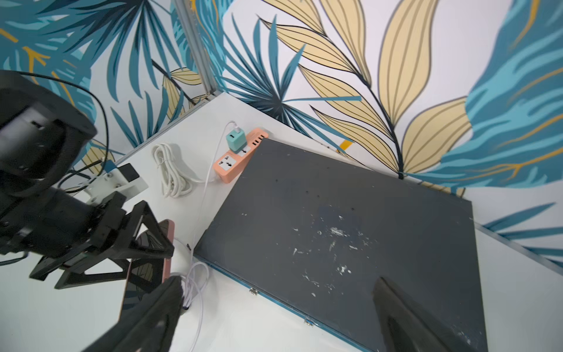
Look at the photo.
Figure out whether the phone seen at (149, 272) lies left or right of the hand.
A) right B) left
B
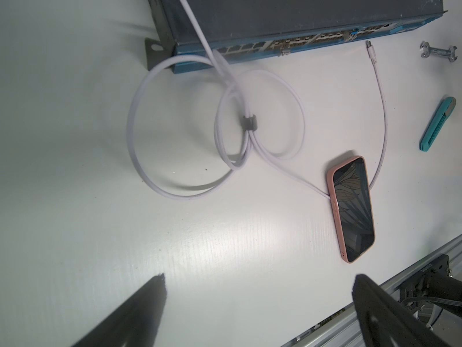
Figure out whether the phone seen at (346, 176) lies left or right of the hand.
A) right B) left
A
